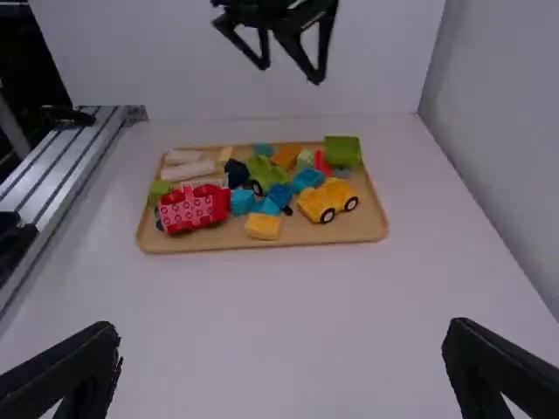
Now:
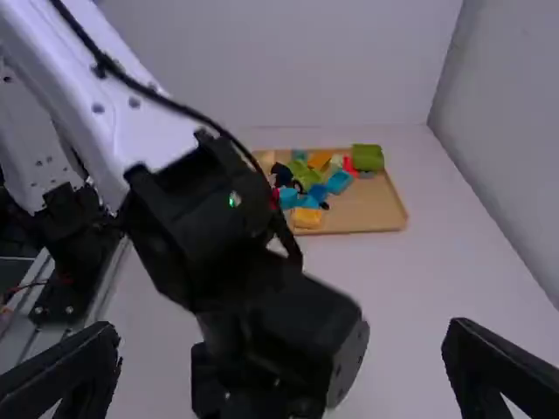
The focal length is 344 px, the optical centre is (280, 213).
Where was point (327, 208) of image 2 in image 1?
[289, 213]
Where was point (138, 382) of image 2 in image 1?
out of view
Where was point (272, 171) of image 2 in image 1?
[226, 170]
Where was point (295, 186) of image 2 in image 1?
[254, 187]
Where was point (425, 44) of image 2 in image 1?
[412, 17]
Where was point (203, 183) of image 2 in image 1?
moved
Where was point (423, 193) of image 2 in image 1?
[408, 194]
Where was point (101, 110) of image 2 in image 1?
moved
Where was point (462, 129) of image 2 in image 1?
[456, 118]
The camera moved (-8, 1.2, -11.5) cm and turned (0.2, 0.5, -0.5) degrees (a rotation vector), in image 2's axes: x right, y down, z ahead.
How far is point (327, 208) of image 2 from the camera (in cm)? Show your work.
Match in image 1: (289, 213)
Lens distortion: small
Corrected for the turn = (289, 213) rotated by (-0.2, -0.5, 0.5) degrees = (286, 214)
Shift in x = 286 - 327 = -41 px
Pixels from centre = 286 - 280 = 6 px
Depth = (focal length · move right - pixels from centre · move ahead) / shift = (344 · (-8) - 6 · (-11.5)) / (-41) = (-2752 - (-69)) / (-41) = -2683 / (-41) = 65.4 cm
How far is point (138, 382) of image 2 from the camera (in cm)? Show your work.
Match in image 1: out of view, so can't triangulate
Depth ≈ 42.7 cm
